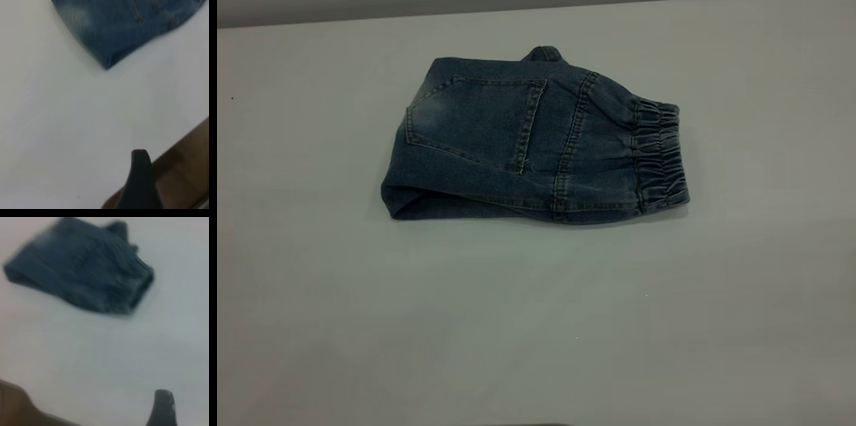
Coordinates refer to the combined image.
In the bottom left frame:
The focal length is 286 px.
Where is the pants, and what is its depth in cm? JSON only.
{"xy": [82, 269], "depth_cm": 57.5}
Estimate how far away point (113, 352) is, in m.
0.50
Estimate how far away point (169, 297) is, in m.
0.58
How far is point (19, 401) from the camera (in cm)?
44.6
